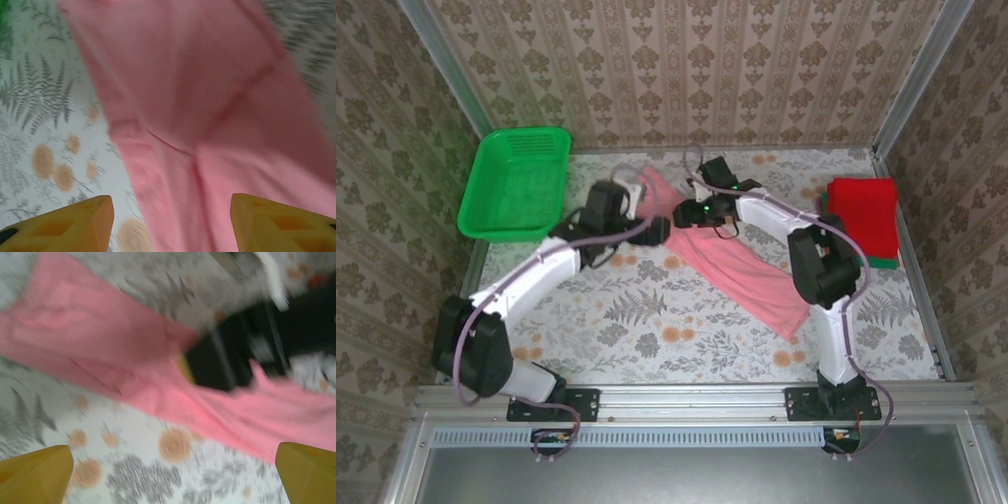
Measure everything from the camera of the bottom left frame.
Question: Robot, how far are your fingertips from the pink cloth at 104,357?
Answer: 212 millimeters.

